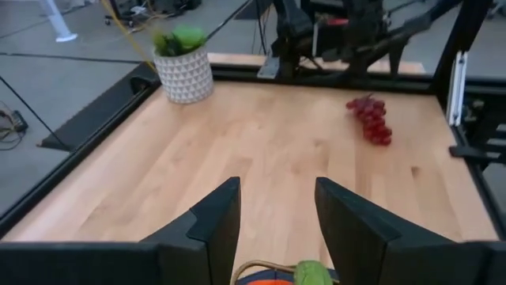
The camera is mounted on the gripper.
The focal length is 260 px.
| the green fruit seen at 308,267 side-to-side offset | 1.2 in to the right |
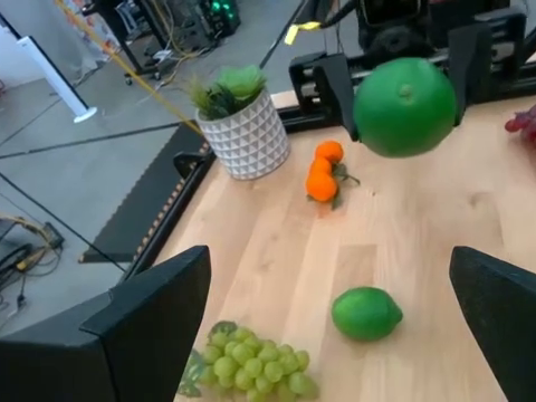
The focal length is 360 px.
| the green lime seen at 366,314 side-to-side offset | 2.2 in to the right |
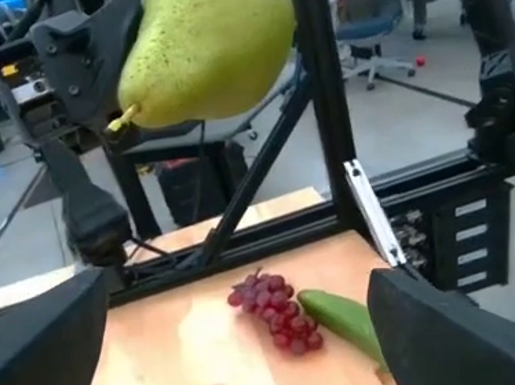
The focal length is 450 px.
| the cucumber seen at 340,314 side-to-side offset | 5.6 in to the right |
